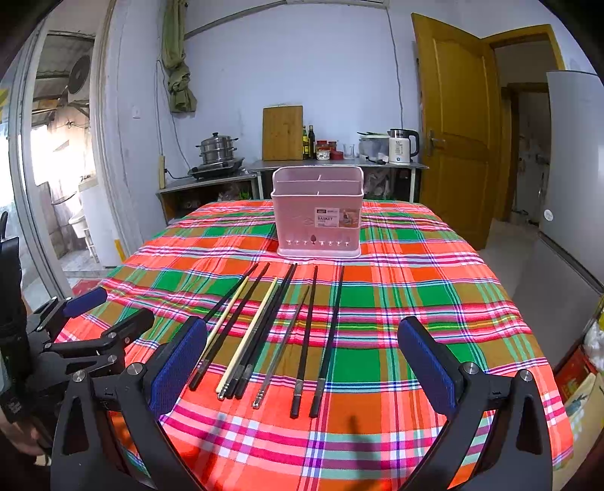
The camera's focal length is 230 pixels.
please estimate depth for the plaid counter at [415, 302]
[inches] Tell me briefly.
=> Depth: 10.7 inches.
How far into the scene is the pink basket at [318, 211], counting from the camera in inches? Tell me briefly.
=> Close to 14.1 inches.
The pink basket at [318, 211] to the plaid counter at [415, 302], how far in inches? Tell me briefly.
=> 7.8 inches
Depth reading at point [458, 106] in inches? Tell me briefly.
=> About 44.7 inches.
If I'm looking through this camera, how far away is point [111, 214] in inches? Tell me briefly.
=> Approximately 43.0 inches.
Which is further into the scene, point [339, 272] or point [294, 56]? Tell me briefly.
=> I'd go with point [294, 56].
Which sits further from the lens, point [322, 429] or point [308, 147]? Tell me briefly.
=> Point [308, 147] sits farther back.
